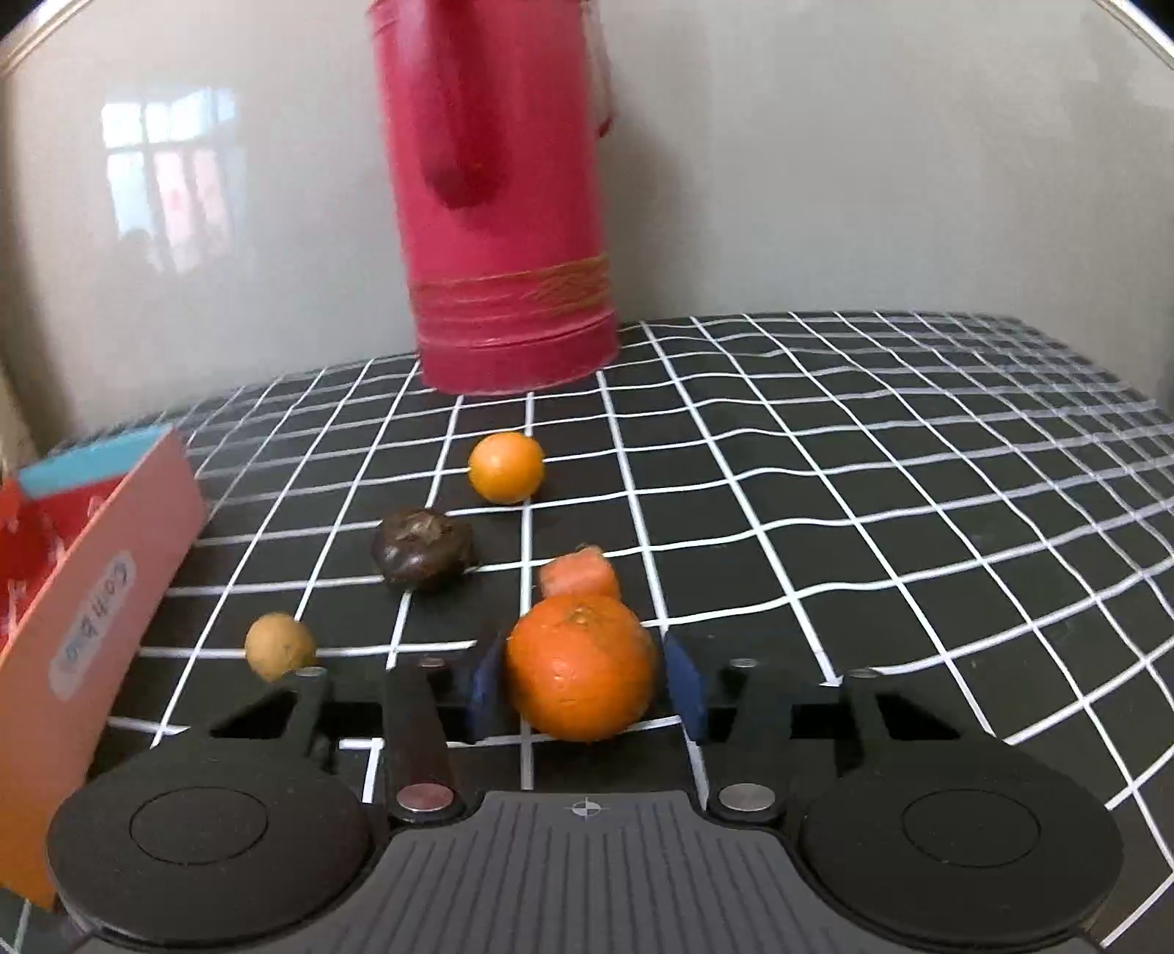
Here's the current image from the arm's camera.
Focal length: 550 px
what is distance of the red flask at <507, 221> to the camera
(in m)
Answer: Approx. 0.291 m
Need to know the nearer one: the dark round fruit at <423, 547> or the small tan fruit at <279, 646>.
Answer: The small tan fruit
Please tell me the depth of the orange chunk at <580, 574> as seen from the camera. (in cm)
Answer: Approx. 17.2 cm
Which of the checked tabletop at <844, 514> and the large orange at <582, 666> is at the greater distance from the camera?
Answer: The checked tabletop
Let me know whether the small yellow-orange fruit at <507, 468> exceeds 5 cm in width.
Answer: Nope
